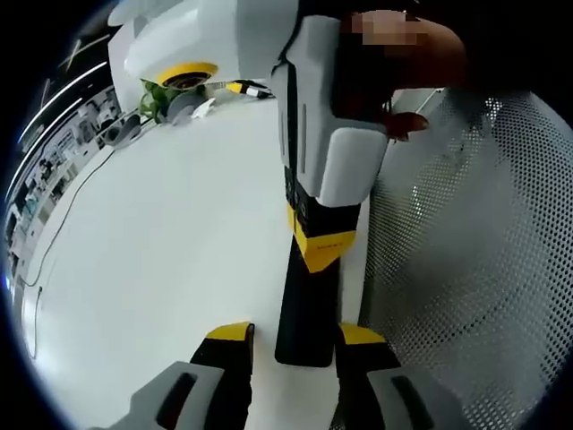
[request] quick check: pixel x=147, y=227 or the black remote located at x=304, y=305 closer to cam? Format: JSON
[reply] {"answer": "black remote located at x=304, y=305"}
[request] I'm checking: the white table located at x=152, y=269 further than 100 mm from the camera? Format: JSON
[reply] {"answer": true}
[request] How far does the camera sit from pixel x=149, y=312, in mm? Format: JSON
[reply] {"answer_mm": 122}
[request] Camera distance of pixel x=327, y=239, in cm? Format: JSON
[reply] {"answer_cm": 9.3}
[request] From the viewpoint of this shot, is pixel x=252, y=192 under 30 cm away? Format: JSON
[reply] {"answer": true}
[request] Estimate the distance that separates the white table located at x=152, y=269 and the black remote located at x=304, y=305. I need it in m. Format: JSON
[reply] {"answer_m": 0.154}
